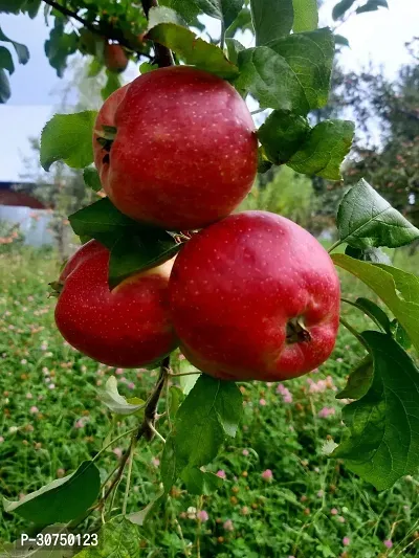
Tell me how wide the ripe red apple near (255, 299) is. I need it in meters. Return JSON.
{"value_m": 0.076}

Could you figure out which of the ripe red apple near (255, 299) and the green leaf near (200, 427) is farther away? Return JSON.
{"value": "green leaf"}

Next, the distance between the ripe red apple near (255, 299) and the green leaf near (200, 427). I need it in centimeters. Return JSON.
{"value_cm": 8.6}

